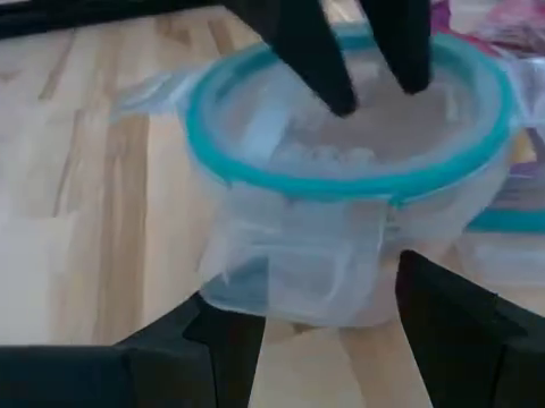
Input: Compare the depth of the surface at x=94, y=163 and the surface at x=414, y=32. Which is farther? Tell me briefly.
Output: The surface at x=94, y=163, I'd say.
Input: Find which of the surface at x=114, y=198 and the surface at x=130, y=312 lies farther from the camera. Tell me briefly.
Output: The surface at x=114, y=198.
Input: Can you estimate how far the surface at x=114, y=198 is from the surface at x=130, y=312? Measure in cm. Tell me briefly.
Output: Straight line: 9 centimeters.
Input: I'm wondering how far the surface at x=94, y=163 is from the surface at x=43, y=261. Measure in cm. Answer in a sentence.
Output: It comes to 9 centimeters.
